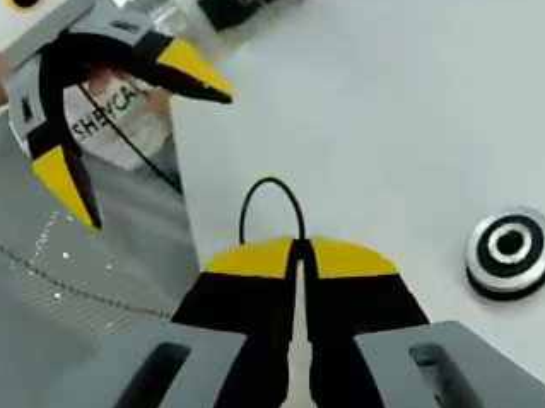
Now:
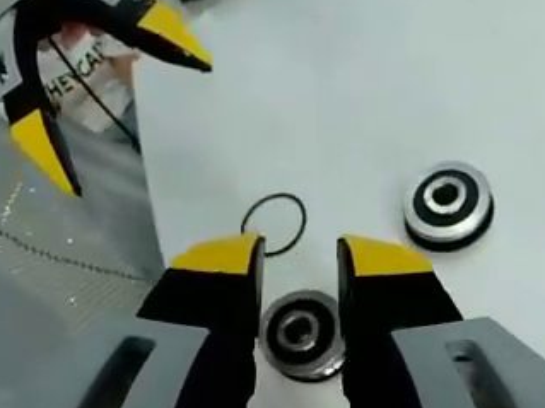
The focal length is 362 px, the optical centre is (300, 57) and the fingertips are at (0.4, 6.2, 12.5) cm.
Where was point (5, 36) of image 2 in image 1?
[31, 79]
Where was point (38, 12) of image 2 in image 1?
[62, 57]
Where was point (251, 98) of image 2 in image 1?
[295, 135]
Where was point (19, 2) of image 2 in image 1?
[44, 47]
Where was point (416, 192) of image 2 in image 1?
[479, 240]
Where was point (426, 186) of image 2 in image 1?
[489, 234]
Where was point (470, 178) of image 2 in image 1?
[534, 223]
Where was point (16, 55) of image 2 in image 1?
[41, 97]
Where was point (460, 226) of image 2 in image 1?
[525, 275]
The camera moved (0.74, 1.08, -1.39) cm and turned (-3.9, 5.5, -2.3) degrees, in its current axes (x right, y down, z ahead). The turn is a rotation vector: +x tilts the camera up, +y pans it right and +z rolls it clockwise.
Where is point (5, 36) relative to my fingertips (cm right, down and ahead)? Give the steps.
In image 1: (31, 79)
Lens distortion: too large to triangulate
Depth by eye: about 16.2 cm
Right of the camera: about -17.4 cm
Down from the camera: about -1.2 cm
Offset = (right, down, depth) - fingertips = (-17.4, -1.2, 16.2) - (0.4, 6.2, 12.5) = (-17.8, -7.4, 3.7) cm
Between the fingers? no
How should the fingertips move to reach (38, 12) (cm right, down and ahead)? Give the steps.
In image 1: (62, 57)
Lens distortion: too large to triangulate
Depth by eye: about 19.7 cm
Right of the camera: about -17.7 cm
Down from the camera: about -3.0 cm
Offset = (right, down, depth) - fingertips = (-17.7, -3.0, 19.7) - (0.4, 6.2, 12.5) = (-18.1, -9.2, 7.2) cm
Between the fingers? no
